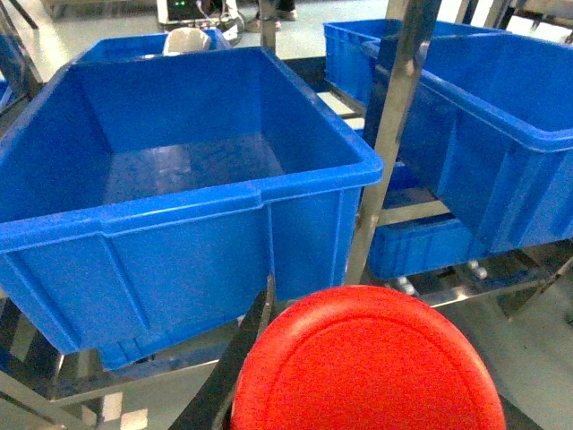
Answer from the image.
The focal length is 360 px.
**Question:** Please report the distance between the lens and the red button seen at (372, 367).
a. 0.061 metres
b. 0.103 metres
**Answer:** a. 0.061 metres

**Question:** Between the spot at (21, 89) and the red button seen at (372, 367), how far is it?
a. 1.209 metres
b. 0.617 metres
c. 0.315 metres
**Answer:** a. 1.209 metres

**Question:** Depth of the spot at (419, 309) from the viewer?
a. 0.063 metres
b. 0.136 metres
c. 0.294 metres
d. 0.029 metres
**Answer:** a. 0.063 metres

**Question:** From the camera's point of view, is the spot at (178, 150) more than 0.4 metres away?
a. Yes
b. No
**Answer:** a. Yes

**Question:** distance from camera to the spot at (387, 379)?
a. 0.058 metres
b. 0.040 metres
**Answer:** a. 0.058 metres

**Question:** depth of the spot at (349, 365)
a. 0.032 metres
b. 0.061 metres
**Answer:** b. 0.061 metres

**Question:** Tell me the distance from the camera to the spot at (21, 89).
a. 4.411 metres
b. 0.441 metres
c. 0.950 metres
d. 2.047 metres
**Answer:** c. 0.950 metres

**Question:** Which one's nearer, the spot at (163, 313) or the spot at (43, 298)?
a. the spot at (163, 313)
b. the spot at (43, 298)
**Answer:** b. the spot at (43, 298)

